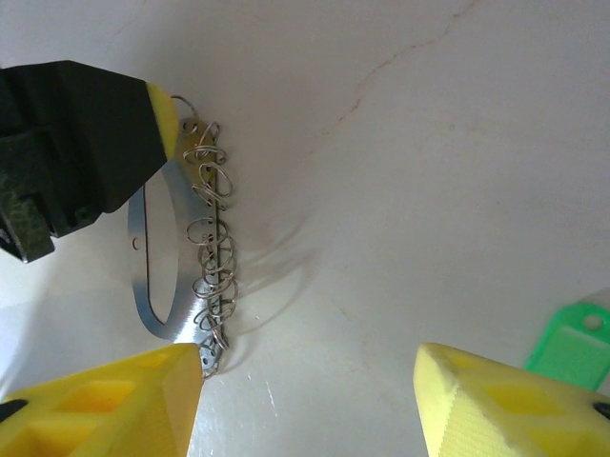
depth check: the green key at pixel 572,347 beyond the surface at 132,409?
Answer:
yes
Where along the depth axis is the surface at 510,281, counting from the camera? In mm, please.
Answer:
Somewhere near 144 millimeters.
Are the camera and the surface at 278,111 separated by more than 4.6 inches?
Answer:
yes
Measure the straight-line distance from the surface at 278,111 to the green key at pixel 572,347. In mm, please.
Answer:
Best guess: 161 millimeters.
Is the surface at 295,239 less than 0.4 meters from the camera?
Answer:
yes
